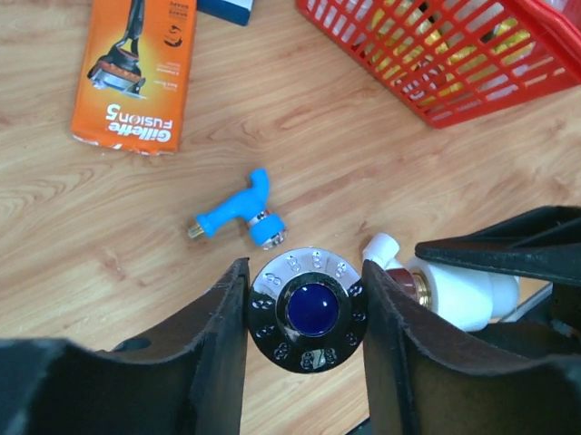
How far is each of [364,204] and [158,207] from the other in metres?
0.24

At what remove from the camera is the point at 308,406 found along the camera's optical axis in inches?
17.17

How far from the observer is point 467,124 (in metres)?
0.55

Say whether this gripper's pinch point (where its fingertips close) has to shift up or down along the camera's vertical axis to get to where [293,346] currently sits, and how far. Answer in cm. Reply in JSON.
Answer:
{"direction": "down", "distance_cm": 2.2}

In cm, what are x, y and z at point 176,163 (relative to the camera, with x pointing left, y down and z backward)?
(12.3, -5.8, -43.4)

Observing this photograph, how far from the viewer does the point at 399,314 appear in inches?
3.65

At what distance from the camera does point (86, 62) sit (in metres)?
0.40

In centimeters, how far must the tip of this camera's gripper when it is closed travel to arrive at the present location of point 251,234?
28.2

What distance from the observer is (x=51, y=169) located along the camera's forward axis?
0.40 meters

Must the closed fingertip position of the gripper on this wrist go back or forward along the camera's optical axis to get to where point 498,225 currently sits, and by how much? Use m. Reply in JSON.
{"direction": "forward", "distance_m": 0.039}

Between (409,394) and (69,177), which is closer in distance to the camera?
(409,394)

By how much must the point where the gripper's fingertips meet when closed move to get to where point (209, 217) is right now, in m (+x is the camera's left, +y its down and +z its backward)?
(0.091, -0.018, -0.262)

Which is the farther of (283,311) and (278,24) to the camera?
(278,24)

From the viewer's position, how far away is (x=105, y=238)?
40.4 cm

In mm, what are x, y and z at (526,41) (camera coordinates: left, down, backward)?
(-207, -154, -330)

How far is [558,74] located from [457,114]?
14.1 cm

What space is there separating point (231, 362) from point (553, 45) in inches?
14.22

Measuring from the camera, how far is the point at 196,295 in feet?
1.38

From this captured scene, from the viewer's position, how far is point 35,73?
0.41 meters

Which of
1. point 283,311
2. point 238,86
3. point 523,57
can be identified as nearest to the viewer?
point 283,311

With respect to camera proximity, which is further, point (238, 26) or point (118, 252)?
point (238, 26)

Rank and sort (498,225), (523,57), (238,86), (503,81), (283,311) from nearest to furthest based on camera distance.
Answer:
(283,311)
(498,225)
(523,57)
(503,81)
(238,86)

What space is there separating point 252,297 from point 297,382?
1.151 ft

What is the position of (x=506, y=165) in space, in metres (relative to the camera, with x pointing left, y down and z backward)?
(-0.321, -0.078, -0.566)

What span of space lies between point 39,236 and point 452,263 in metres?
0.38

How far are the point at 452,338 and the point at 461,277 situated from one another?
0.10 meters

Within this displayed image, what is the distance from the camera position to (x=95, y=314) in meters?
0.39
